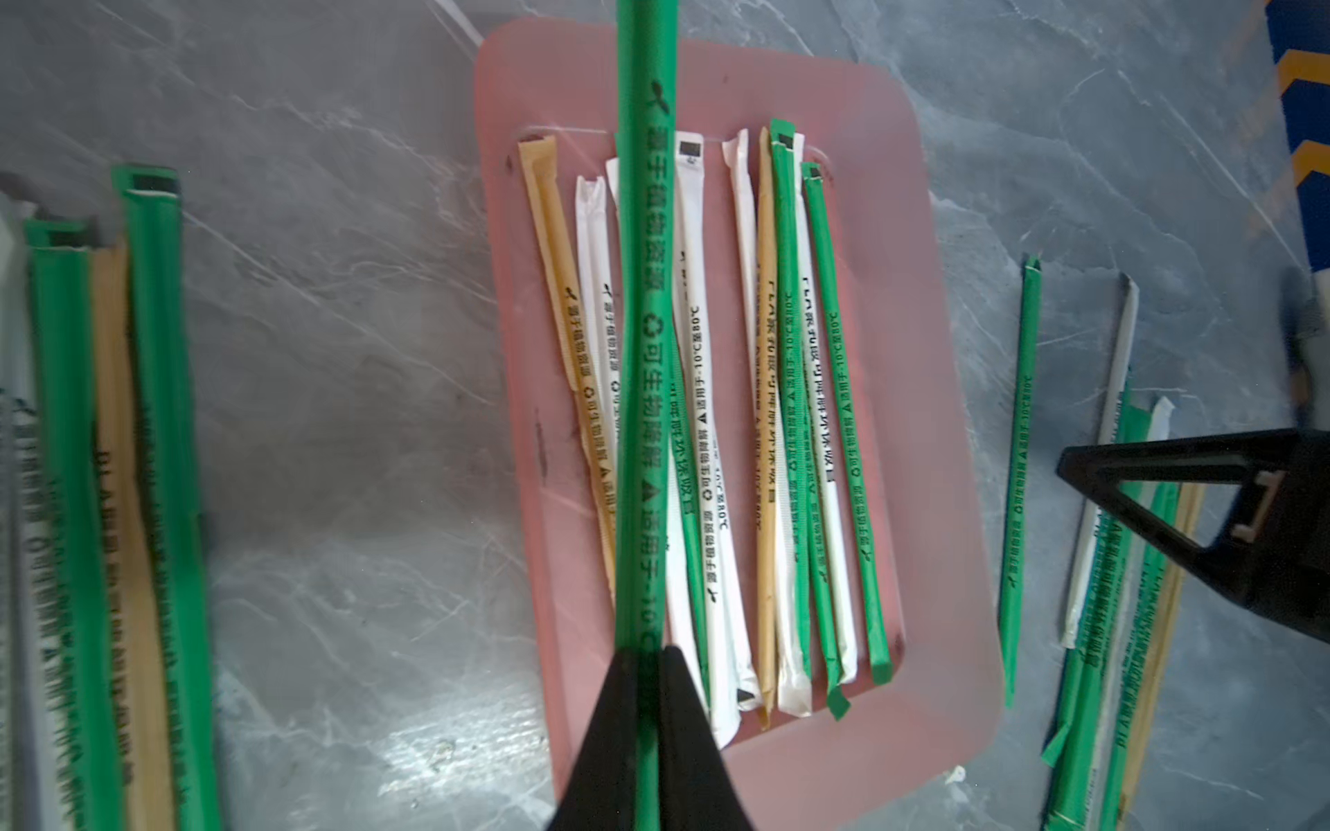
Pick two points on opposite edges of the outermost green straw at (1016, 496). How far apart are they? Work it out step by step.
Actual size: about 23.3 cm
Edge pixels: (1005, 682), (1031, 257)
Size in pixels = sqrt((1031 - 1005)^2 + (682 - 257)^2) = 426 px
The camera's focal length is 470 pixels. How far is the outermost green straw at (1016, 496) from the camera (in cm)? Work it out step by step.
Distance from the camera = focal length * actual size / size in pixels = 470 * 23.3 / 426 = 25.7 cm
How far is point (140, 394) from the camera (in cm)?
14.3
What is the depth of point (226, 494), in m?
0.15
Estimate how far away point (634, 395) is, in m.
0.08
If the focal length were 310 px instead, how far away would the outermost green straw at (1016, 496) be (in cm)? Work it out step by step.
Distance from the camera = focal length * actual size / size in pixels = 310 * 23.3 / 426 = 17.0 cm
